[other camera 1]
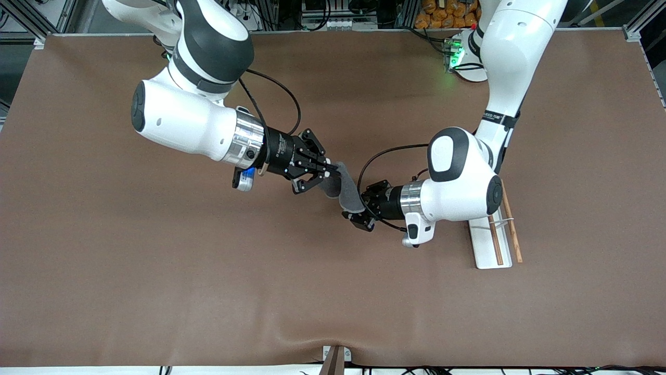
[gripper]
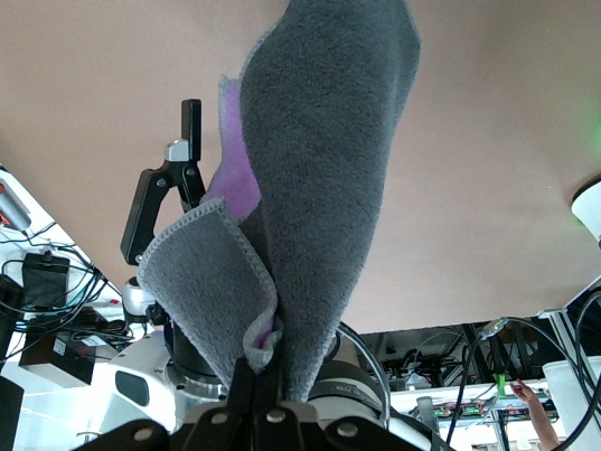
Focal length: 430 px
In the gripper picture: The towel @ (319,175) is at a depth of 17 centimetres.
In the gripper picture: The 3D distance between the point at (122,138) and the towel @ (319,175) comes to 52 centimetres.
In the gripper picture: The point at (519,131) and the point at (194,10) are 50 centimetres apart.
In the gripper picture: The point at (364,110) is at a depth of 18 centimetres.
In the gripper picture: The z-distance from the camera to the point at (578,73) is 58 centimetres.
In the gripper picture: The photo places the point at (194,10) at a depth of 46 centimetres.
